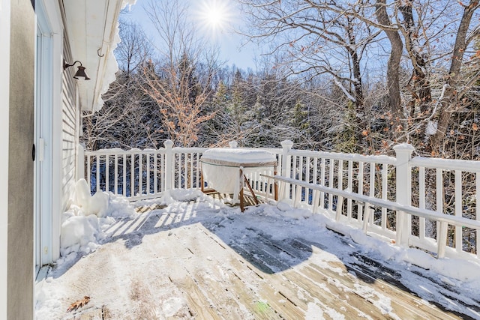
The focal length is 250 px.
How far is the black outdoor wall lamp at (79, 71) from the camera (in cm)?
305.5
